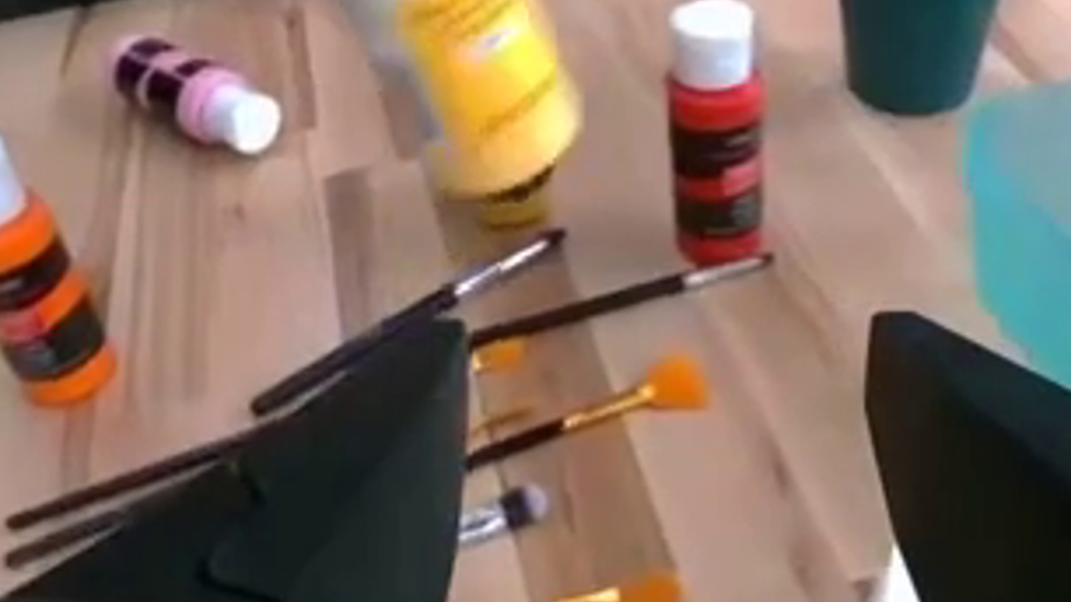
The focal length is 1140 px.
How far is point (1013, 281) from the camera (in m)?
0.368
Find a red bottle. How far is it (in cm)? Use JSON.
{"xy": [715, 134], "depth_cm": 39.0}
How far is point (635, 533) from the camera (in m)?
0.337
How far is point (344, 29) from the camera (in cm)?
60.0
